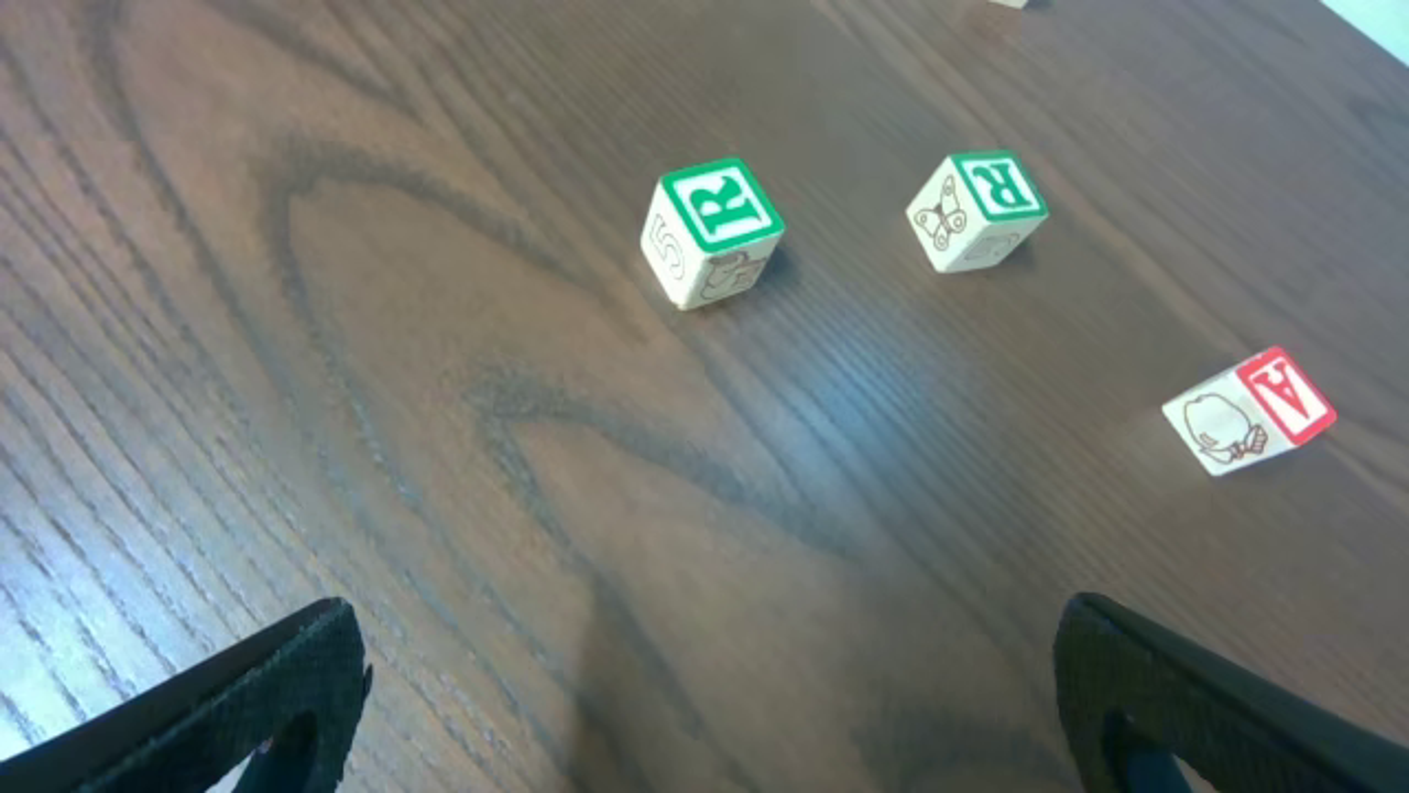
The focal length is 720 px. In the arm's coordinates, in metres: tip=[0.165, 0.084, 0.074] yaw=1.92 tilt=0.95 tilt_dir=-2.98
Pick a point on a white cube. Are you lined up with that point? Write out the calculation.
White cube: pixel (1255, 410)
Going straight down, the gripper lands at: (606, 708)
Gap right in the picture: about 0.201 m
Gap up in the picture: about 0.092 m
Picture right, in the arm's axes = (cos(yaw), sin(yaw)) = (cos(1.92), sin(1.92)) = (-0.342, 0.940)
Picture up, in the arm's axes = (-sin(yaw), cos(yaw)) = (-0.940, -0.342)
Move = gap right * picture right + gap up * picture up = 0.201 * (-0.342, 0.940) + 0.092 * (-0.940, -0.342) = (-0.155, 0.157) m
New position = tip + move = (0.165, 0.084) + (-0.155, 0.157) = (0.010, 0.241) m
Length of the move = sqrt((-0.155)^2 + 0.157^2) = 0.221 m
Lined up (within 0.02 m)? 0.221 >= 0.02, so no
